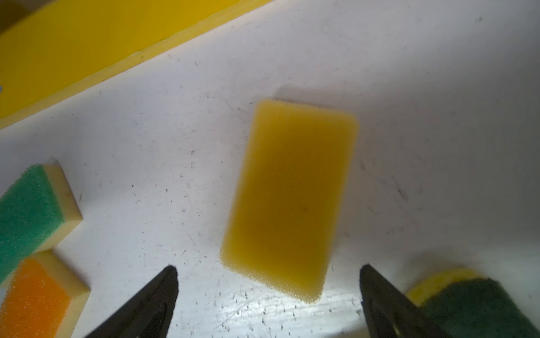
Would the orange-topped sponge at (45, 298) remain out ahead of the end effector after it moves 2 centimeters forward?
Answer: yes
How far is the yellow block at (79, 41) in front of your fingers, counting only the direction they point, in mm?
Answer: Around 178 millimeters forward.
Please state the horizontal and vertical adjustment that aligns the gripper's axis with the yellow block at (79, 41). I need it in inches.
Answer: The alignment correction needed for the yellow block at (79, 41) in the end effector's frame is 8 inches to the left and 4 inches up.
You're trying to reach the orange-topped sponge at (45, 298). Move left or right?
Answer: Left.
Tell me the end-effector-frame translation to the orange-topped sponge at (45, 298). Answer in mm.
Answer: Move 202 millimeters to the left, 91 millimeters down and 44 millimeters forward.
